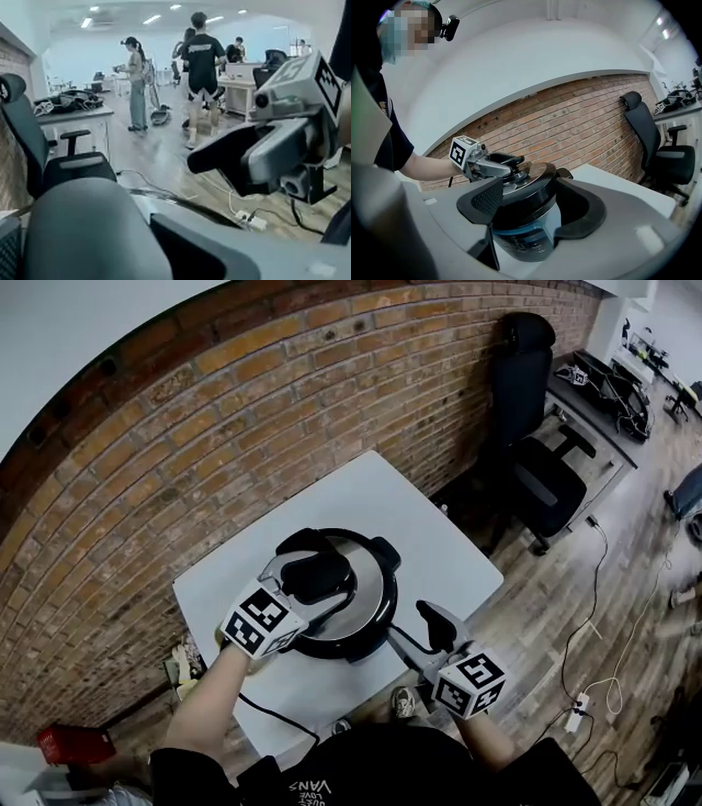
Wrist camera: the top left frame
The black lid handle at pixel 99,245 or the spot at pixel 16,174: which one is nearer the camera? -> the black lid handle at pixel 99,245
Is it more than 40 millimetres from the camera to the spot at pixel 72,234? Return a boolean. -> true
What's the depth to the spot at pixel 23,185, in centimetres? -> 109.5 centimetres
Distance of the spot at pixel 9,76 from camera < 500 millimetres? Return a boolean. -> false
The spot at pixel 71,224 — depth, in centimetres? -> 9.0 centimetres
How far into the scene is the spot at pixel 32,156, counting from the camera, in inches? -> 33.9 inches
